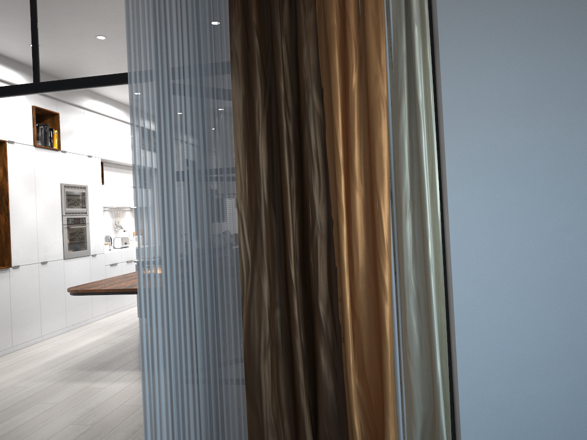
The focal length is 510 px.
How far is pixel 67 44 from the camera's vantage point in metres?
2.68

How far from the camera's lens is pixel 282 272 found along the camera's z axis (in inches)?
82.8

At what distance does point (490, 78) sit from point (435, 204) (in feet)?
1.85

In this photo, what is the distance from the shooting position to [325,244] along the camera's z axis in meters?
2.09

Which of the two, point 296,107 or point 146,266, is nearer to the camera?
point 296,107

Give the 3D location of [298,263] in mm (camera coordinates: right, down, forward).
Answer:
(20, 237, 2130)

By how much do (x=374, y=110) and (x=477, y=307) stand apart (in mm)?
907

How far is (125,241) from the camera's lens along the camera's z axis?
8.97 metres

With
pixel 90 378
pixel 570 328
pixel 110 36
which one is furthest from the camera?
pixel 90 378

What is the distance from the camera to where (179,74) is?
7.53 feet

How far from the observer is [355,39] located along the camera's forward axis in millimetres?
2093

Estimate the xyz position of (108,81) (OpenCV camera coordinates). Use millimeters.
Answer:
(-952, -645, 2618)

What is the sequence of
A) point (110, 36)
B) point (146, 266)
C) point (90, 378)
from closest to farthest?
point (146, 266) → point (110, 36) → point (90, 378)

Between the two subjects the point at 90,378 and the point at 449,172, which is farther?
the point at 90,378

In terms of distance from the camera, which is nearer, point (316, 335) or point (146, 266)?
point (316, 335)

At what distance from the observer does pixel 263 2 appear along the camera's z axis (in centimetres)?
215

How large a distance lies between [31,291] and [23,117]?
2.08 m

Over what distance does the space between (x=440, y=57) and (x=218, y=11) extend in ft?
3.21

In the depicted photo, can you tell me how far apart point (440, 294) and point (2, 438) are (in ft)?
10.1

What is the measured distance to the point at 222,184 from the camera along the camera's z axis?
7.35 ft

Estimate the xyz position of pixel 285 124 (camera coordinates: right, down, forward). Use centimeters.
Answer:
(-3, -33, 207)

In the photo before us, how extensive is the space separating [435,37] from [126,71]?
1.53 metres

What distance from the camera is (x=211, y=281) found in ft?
7.40
